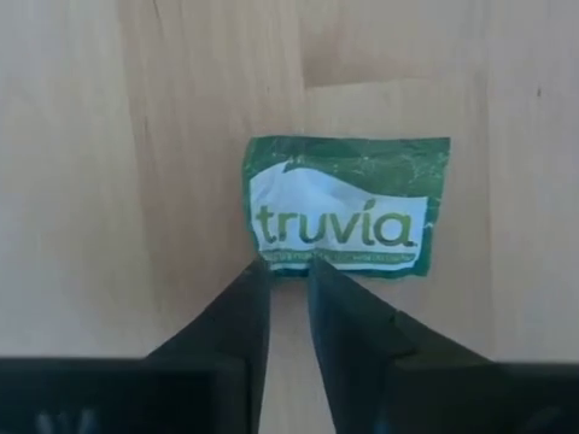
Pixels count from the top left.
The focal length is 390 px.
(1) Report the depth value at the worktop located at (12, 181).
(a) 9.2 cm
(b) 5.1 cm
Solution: a
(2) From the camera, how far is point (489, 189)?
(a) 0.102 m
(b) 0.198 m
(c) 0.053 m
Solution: a
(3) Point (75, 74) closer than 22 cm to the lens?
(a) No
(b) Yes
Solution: b
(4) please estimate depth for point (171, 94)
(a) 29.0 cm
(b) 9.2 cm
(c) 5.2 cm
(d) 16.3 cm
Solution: b
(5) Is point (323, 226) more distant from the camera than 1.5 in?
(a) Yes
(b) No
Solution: a
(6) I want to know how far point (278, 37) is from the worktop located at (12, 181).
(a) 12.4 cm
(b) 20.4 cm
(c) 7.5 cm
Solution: c
